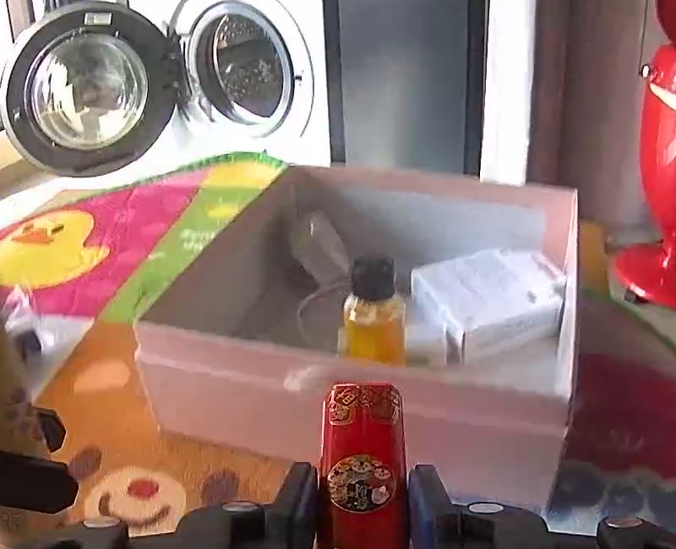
Q: How far off is the orange bottle from whoever took this picture?
A: About 299 mm
Q: Compute the depth of the play mat located at [216, 199] in camera coordinates.
A: About 558 mm
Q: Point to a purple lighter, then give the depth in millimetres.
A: Not visible
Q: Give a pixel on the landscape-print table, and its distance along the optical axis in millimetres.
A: Not in the image
Q: Identify the one closer to the camera: point [436, 163] or the pink box located at [239, 396].
A: The pink box located at [239, 396]
